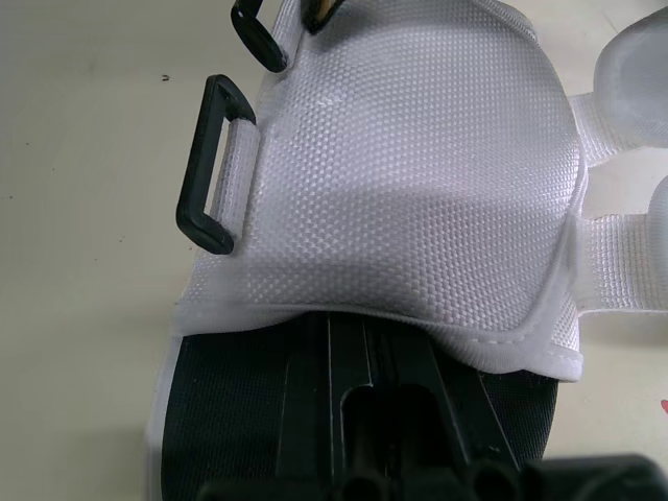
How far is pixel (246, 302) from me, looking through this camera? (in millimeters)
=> 80 mm
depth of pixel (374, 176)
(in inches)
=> 3.1 in
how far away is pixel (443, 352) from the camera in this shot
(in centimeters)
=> 7.2 cm
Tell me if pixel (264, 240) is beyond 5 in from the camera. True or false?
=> False
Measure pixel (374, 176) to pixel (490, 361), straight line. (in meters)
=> 0.041 m
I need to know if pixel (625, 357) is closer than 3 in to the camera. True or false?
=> False
